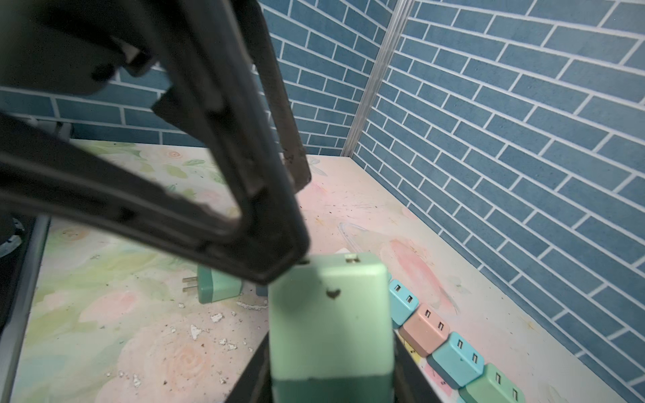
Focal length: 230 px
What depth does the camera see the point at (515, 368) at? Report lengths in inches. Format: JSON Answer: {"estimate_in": 14.4}
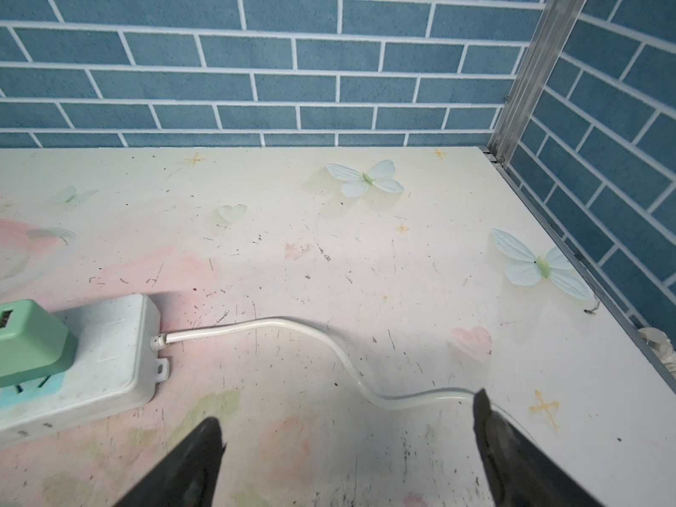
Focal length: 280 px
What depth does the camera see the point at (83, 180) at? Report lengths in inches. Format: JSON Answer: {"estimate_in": 15.4}
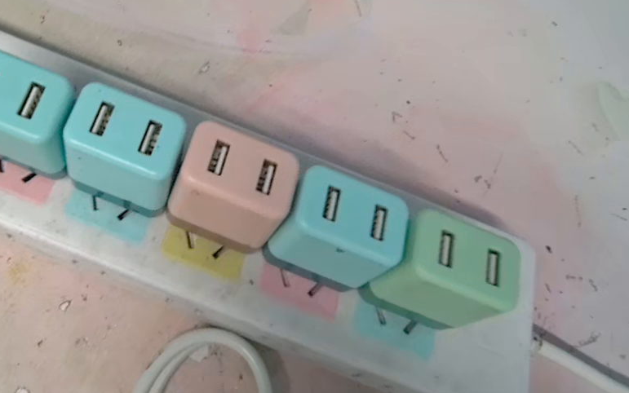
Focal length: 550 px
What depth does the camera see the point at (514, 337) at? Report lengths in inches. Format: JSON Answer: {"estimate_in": 10.3}
